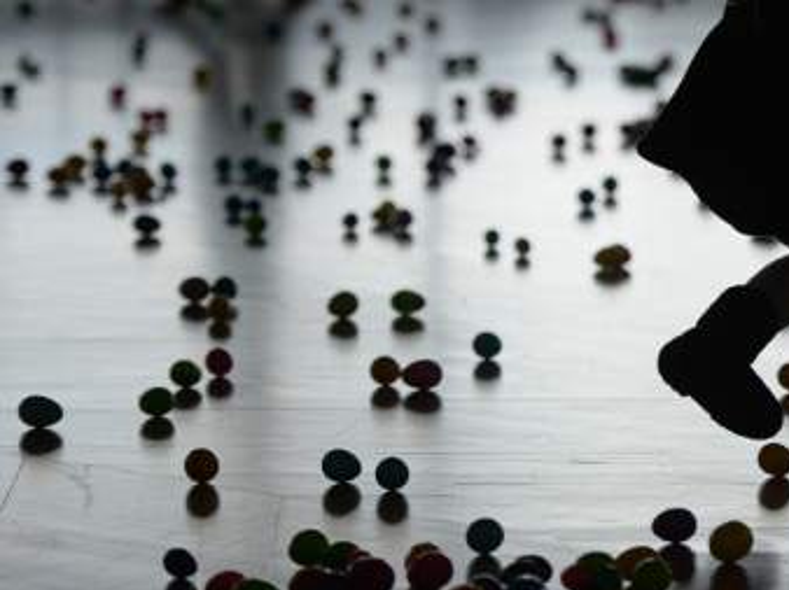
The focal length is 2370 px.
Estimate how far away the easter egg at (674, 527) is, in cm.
315.6
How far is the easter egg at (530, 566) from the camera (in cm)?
294.7
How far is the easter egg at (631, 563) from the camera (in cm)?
300.4
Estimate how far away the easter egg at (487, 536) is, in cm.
308.2
